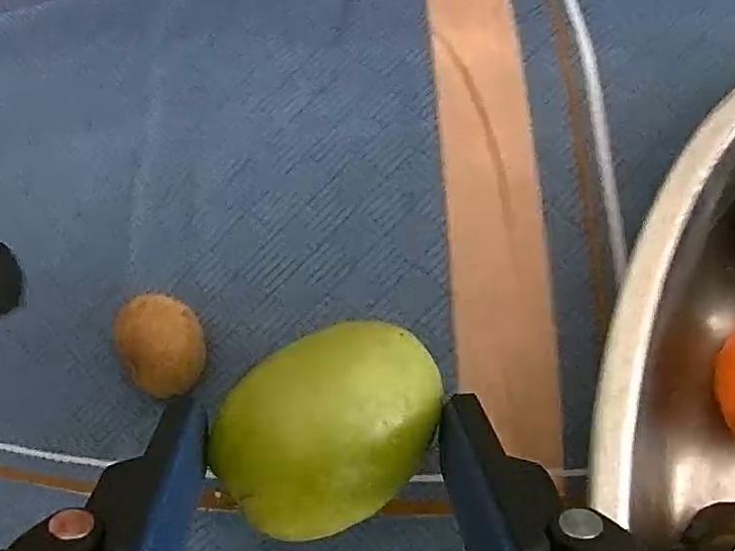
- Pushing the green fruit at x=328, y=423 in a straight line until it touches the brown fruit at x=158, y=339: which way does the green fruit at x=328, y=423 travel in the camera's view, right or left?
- Left.
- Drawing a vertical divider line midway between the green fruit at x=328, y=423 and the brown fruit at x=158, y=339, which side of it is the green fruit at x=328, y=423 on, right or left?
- Right.
